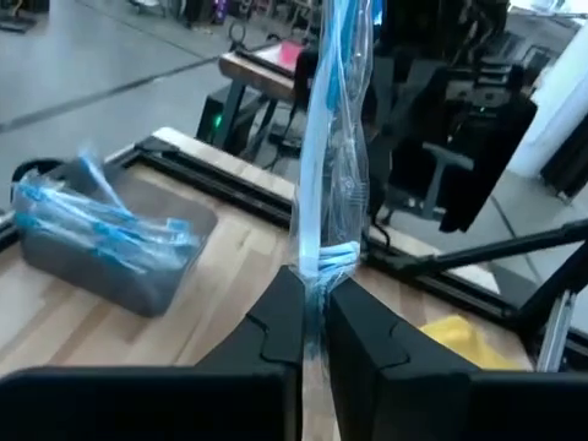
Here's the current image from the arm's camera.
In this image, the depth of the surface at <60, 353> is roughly 14 inches.
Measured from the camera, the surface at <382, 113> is 13 inches away.
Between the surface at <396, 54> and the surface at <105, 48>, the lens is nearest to the surface at <396, 54>.
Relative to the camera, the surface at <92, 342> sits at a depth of 15 inches.
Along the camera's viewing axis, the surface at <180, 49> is 192 inches out.
